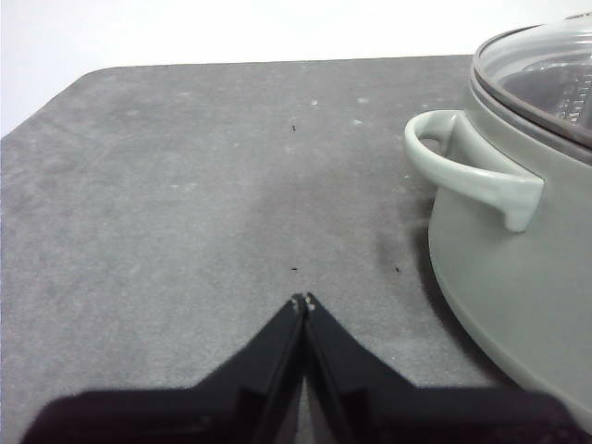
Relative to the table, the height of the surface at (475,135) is 125 mm.
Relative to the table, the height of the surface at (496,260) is 78 mm.
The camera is 208 mm above the table.
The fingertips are 108 mm off the table.
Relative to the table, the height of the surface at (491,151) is 124 mm.
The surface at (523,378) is 30 mm above the table.
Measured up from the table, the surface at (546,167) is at 130 mm.
